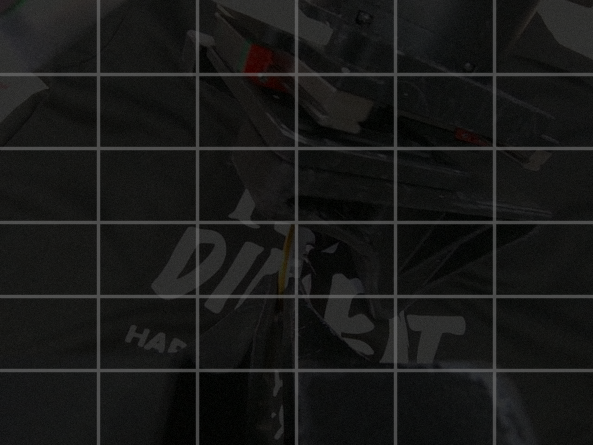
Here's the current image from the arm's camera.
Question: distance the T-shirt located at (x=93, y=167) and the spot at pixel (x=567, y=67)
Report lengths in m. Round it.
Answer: 0.32m

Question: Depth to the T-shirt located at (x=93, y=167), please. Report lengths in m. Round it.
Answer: 0.22m

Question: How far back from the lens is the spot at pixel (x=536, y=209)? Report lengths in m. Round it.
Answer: 0.11m

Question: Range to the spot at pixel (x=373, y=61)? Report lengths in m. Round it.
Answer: 0.06m

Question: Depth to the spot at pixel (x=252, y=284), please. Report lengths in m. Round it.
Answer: 0.20m

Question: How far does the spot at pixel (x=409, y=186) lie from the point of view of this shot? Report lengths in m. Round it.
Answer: 0.08m

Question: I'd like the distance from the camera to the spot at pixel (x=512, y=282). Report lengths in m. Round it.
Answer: 0.21m

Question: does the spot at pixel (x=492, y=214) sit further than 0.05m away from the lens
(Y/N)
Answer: Y

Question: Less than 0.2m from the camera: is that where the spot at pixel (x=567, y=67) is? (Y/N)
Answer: N

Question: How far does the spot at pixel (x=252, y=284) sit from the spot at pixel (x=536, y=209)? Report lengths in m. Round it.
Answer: 0.14m

